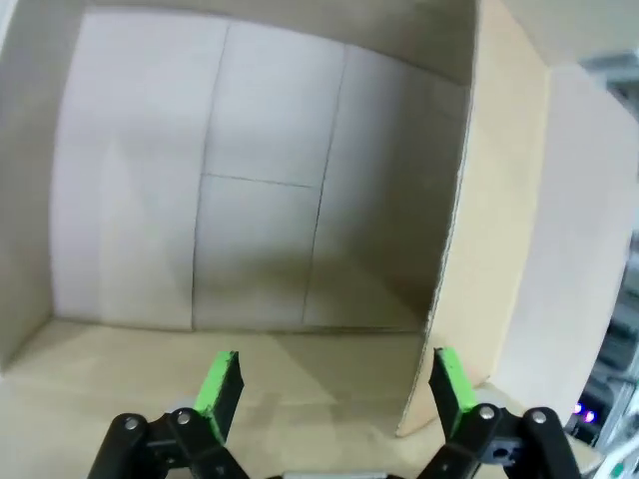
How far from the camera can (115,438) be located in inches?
3.11

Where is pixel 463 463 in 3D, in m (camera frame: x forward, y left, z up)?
(0.075, -0.037, -0.053)

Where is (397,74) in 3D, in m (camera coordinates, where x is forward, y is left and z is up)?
(0.246, -0.063, 0.132)

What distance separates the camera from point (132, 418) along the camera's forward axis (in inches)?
3.46

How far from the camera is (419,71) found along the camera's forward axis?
0.25 m

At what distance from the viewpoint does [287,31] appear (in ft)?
0.72

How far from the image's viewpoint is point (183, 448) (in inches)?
3.27

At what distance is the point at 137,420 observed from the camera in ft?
0.29

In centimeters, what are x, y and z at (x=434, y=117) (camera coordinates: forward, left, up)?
(25.4, -9.2, 10.2)

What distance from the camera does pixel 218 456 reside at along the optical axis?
0.08 metres

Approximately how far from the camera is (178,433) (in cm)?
8.7

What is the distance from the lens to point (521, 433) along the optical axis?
8.5 cm
